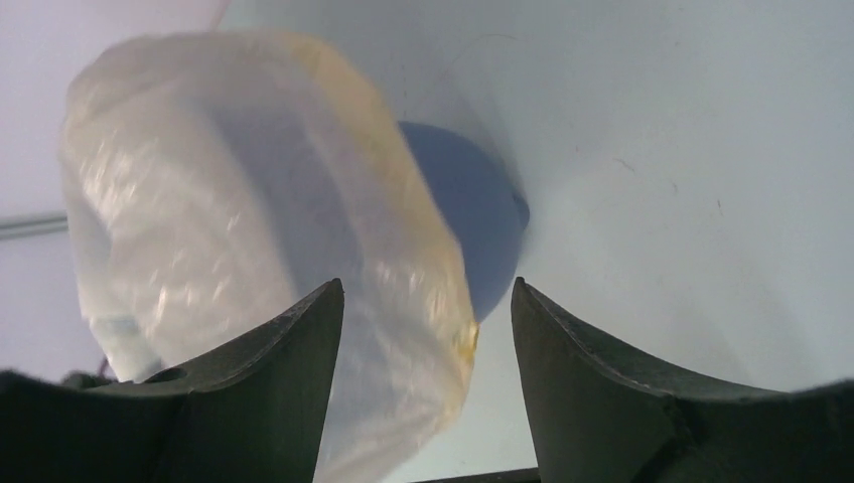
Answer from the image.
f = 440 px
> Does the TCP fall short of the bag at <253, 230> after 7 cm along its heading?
no
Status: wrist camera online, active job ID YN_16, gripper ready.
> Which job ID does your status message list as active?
The active job ID is YN_16.
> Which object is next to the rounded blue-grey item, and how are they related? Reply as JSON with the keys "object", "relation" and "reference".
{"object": "translucent plastic bag", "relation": "next to", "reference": "rounded blue-grey item"}
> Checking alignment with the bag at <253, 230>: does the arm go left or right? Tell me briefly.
left
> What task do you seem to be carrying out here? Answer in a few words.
Handling a plastic bag
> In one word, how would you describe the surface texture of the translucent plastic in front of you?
Wrinkled
